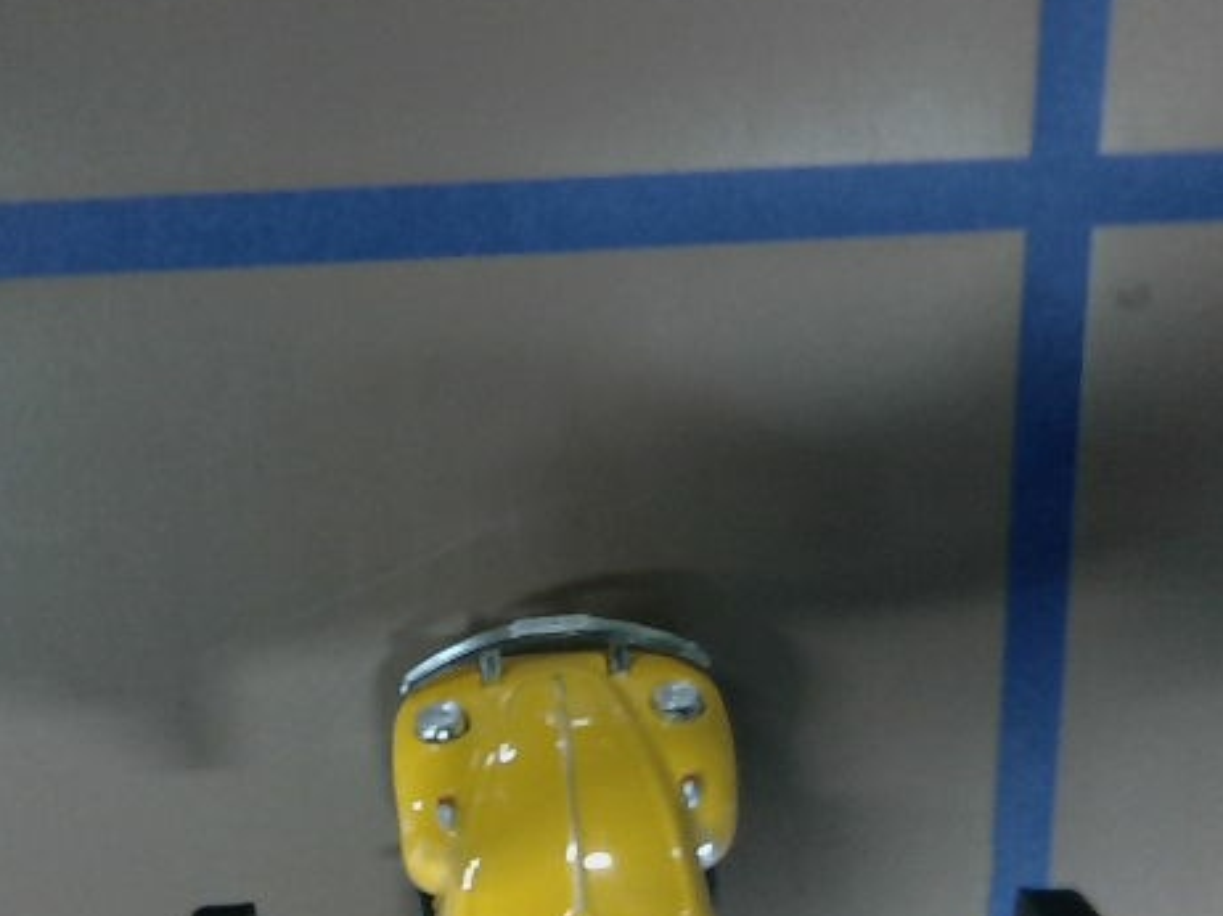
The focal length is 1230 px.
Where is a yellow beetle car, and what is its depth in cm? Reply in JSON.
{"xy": [562, 742], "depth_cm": 16.8}
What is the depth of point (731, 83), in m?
0.167
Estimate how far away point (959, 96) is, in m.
0.170
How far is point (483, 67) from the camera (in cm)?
16.4
